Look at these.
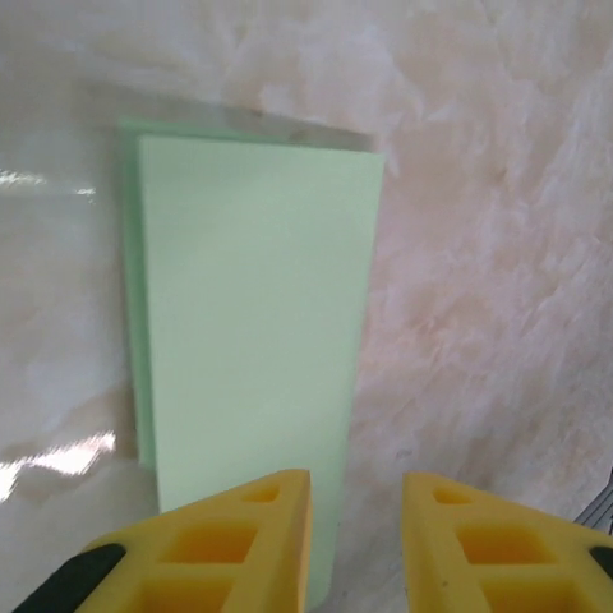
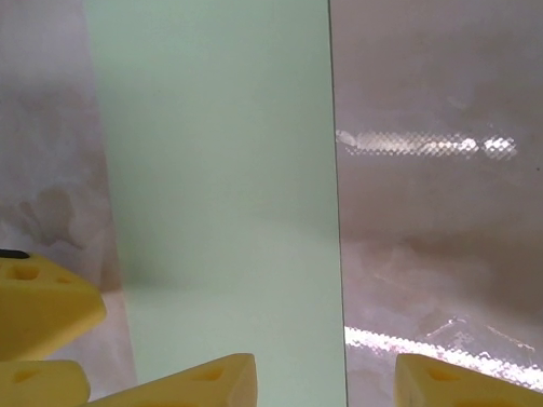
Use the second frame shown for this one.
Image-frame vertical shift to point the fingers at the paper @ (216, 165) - up
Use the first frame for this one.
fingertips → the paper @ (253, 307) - 8.7 centimeters
